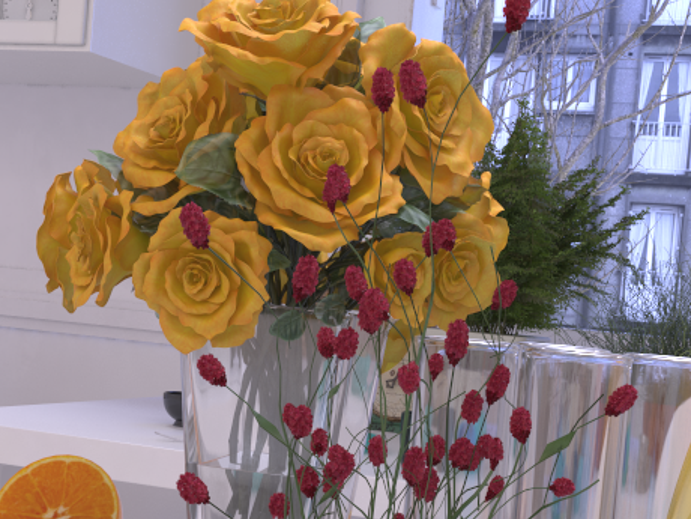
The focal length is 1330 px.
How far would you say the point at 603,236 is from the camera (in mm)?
2030

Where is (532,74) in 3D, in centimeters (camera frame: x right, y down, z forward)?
(85, -83, 605)

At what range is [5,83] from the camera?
3.07 metres

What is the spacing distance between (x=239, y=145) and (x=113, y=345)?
241 cm

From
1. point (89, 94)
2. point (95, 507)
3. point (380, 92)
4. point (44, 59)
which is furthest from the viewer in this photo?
point (89, 94)

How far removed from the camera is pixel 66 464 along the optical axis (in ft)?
2.51

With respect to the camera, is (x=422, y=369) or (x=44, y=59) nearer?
(x=422, y=369)

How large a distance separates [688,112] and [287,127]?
5437 millimetres

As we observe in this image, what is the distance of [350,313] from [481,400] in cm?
22

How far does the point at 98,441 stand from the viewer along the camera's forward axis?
1.72m

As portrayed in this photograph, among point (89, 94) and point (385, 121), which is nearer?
point (385, 121)

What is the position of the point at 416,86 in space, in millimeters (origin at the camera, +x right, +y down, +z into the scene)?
(19, -45, 349)

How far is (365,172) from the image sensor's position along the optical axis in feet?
1.87

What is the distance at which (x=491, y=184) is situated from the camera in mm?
2093

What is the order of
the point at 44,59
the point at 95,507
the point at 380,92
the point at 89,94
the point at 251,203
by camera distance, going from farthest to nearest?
the point at 89,94 → the point at 44,59 → the point at 95,507 → the point at 251,203 → the point at 380,92

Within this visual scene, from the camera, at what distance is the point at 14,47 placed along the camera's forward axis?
259cm

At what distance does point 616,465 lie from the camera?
538 millimetres

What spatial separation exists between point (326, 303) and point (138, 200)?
96mm

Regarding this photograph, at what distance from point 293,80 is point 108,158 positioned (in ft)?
0.49

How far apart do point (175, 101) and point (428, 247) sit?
0.21 m

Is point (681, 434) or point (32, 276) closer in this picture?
point (681, 434)

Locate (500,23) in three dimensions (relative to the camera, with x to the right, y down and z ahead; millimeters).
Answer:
(711, -1071, 6124)

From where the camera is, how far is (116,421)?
1947mm
